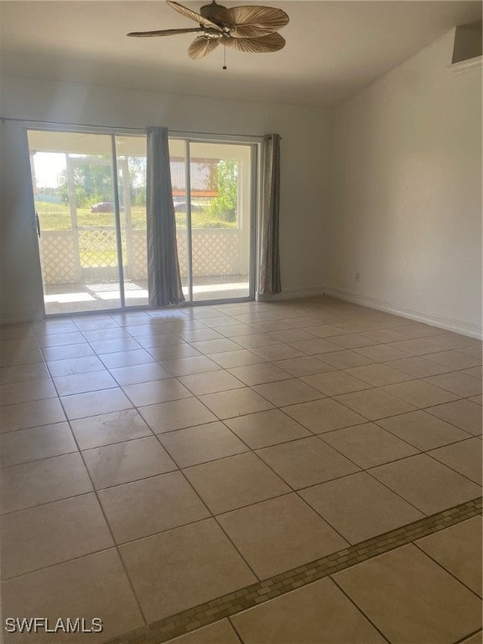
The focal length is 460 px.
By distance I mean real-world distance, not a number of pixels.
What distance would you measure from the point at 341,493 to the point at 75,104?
4.74 metres

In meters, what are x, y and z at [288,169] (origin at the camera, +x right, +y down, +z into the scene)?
(0.63, -2.05, 6.17)

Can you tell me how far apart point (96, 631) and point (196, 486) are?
0.79 m

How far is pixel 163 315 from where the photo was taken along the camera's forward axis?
18.0ft

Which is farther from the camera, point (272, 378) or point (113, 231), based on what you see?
point (113, 231)

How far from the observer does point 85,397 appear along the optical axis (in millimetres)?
3154

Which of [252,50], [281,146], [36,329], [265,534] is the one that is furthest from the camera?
[281,146]

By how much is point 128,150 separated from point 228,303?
2301 mm

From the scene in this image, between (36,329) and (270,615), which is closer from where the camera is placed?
(270,615)

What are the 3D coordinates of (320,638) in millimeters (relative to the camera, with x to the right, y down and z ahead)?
(245, 981, 1415)

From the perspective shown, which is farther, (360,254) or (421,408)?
(360,254)

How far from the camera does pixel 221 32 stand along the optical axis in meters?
3.17

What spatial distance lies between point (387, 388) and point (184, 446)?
5.33ft

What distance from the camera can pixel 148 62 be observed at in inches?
180

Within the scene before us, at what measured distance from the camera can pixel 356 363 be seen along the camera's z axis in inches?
154

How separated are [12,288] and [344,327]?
3.69 metres

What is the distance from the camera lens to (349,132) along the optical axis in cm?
607

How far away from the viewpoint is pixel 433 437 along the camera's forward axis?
2.64 m

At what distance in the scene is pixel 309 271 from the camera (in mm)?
6668

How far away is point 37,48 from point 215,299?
11.1ft

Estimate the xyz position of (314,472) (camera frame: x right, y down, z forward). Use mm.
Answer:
(364, 756, 2293)

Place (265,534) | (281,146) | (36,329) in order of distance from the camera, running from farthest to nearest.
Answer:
1. (281,146)
2. (36,329)
3. (265,534)

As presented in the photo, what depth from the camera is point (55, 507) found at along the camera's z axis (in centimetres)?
202
